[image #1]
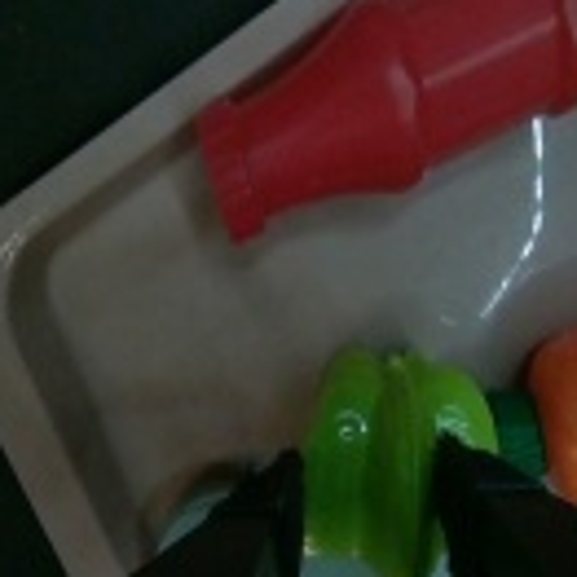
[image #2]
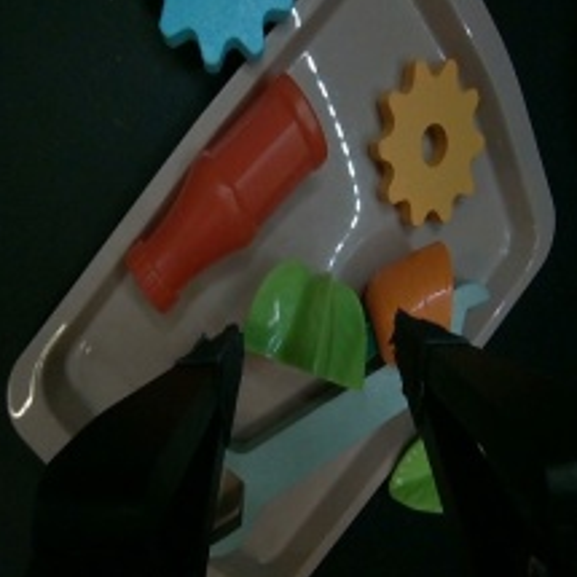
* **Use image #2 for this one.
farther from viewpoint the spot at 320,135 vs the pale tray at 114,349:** the pale tray at 114,349
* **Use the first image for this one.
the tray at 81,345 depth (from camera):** 0.17 m
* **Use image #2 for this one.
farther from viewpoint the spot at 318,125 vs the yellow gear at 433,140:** the yellow gear at 433,140
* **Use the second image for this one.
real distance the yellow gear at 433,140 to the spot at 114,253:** 0.14 m
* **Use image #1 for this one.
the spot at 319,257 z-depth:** 0.17 m
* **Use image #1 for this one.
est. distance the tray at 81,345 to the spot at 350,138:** 0.07 m
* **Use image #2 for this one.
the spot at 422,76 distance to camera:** 0.17 m
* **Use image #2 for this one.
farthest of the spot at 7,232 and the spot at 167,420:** the spot at 7,232
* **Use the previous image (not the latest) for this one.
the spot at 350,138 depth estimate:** 0.14 m
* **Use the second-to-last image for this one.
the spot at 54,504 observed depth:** 0.17 m
